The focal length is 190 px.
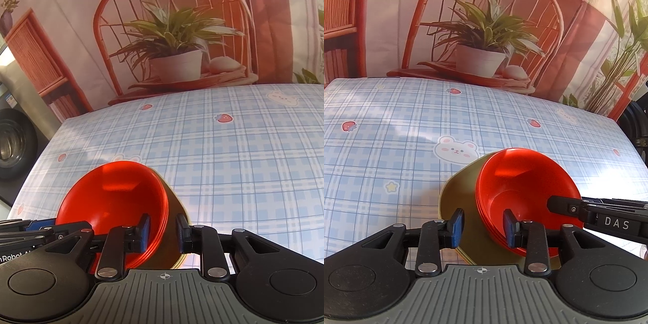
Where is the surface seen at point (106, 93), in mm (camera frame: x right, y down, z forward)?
(-181, -226, 567)

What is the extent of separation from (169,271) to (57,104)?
719 mm

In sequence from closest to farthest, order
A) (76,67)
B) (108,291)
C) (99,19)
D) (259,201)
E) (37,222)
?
(108,291) < (37,222) < (259,201) < (99,19) < (76,67)

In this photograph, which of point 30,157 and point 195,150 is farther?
point 30,157

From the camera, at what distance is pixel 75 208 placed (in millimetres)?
169

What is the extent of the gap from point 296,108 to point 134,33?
1.365 ft

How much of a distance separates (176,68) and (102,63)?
218 mm

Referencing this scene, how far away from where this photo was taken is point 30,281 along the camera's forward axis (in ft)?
0.132

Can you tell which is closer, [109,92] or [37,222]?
[37,222]

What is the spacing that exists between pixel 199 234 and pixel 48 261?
0.074 m

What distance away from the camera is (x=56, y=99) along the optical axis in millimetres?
582

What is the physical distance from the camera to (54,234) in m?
0.123

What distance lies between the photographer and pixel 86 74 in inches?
20.03

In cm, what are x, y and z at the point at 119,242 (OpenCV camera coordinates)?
(-1.9, 3.6, 7.6)

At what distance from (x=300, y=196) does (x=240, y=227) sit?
0.087 meters

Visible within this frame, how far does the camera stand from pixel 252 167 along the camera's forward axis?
8.90 inches

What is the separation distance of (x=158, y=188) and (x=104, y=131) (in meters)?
0.297

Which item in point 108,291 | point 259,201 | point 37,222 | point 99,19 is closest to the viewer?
point 108,291

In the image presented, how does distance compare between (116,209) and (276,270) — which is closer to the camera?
(276,270)

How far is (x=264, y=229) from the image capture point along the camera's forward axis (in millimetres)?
171

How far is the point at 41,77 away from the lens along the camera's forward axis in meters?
0.508

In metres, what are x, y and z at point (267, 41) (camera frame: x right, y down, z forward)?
(0.275, -0.324, 0.356)

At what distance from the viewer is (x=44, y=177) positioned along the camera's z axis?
0.374 m
